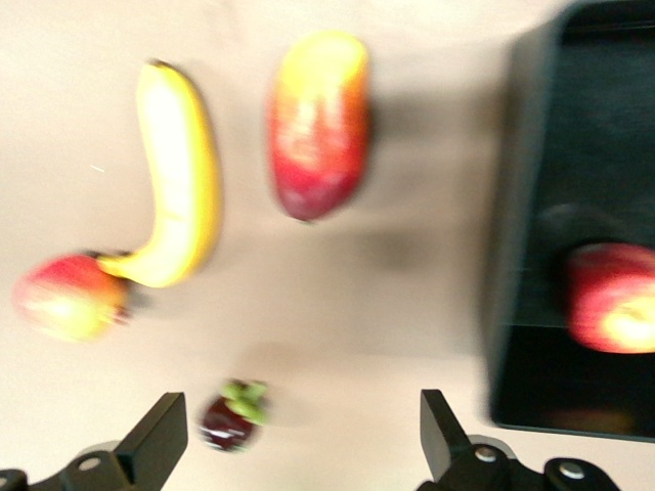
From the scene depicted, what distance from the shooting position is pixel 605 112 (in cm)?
25.0

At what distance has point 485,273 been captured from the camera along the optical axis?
316 mm

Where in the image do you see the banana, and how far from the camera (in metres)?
(180, 215), 0.302 metres

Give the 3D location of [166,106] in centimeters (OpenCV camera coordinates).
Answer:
(-11.3, -9.8, 27.1)

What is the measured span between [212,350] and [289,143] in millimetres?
255

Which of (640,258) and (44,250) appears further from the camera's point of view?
(44,250)

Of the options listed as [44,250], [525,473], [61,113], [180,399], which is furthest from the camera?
[44,250]

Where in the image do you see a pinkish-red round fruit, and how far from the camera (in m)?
(67,298), 0.329 m

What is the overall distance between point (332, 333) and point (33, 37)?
334 millimetres

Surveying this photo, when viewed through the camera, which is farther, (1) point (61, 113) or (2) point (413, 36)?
(1) point (61, 113)

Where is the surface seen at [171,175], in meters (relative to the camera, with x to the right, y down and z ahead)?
(-0.117, -0.055, 0.289)

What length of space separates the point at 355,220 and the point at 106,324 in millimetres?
241

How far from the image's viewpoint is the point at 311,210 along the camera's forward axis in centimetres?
27.0

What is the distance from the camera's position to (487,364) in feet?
0.94

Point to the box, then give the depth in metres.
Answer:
(573, 153), 0.265 metres

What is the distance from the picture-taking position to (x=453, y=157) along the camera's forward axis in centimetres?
28.1

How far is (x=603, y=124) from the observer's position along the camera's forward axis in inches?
10.00

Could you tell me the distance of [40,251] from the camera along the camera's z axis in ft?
1.27

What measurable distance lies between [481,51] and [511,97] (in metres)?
0.04

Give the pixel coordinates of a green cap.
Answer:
[234,415]

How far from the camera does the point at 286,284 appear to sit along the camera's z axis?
1.167 ft
